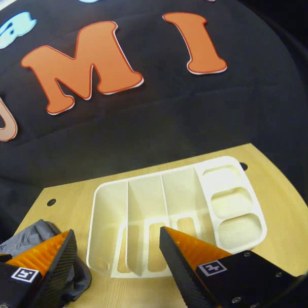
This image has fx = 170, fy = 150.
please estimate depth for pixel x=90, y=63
About 40.7 cm
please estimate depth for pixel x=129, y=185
About 37.2 cm
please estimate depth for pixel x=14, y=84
About 37.8 cm
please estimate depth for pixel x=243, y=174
About 29.2 cm
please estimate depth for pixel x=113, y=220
About 39.1 cm
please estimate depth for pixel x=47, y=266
About 6.1 cm
